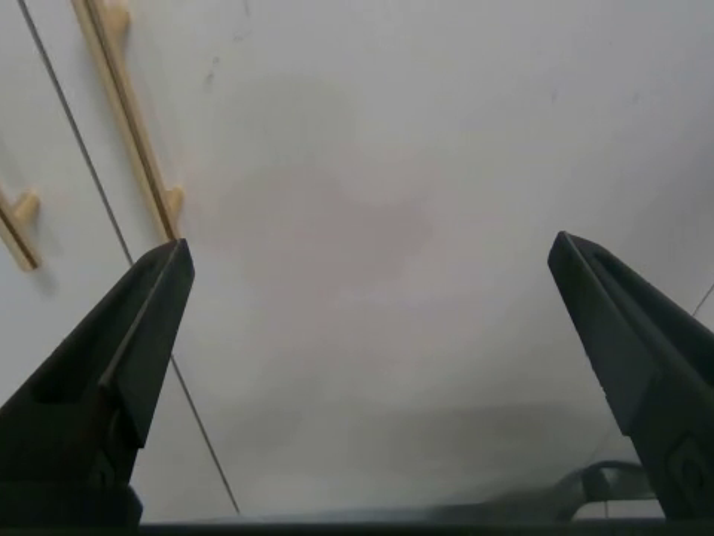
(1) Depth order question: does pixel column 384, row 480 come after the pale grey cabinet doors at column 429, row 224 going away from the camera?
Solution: yes
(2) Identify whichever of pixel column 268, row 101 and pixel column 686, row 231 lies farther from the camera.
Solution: pixel column 686, row 231
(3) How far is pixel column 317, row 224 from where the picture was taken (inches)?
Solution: ~10.4in
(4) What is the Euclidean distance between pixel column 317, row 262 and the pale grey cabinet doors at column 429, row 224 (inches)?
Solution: ~2.7in
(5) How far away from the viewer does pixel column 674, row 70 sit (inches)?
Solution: ~8.7in
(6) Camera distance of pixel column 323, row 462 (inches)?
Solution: ~19.6in
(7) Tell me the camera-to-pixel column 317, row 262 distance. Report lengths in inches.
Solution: ~11.3in
